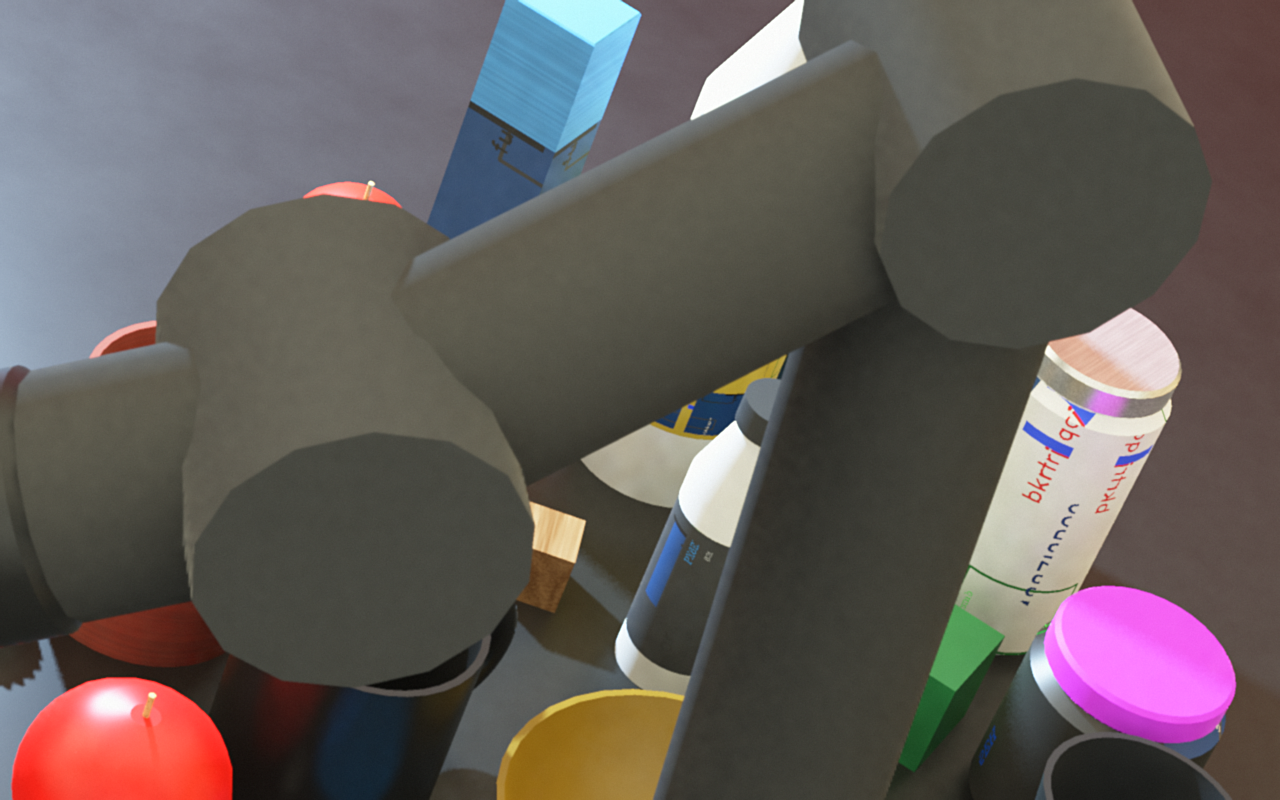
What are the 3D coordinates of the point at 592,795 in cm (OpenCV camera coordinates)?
(-1.9, 15.4, 149.0)

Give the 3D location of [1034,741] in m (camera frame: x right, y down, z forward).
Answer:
(0.158, 0.137, 1.533)

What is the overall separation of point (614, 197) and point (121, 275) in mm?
808

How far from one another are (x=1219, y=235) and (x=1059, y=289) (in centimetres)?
109.8

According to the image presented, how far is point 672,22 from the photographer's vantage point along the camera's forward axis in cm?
197.8

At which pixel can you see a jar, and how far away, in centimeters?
(1106, 688), 150.8 centimeters

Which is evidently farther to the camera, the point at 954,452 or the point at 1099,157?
the point at 954,452

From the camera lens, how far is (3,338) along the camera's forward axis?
1.61 meters

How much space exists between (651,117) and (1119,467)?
40.3cm

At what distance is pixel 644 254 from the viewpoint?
0.89 m

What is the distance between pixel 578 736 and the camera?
1.48 meters

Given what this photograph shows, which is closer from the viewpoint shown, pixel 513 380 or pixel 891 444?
pixel 513 380

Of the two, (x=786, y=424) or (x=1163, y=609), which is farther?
(x=1163, y=609)

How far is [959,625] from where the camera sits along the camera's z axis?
5.212ft

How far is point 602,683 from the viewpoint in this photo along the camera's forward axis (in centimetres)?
156.4

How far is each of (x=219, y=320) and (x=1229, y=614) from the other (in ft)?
3.04

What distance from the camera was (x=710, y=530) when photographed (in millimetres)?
1517

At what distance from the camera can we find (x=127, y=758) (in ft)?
4.42
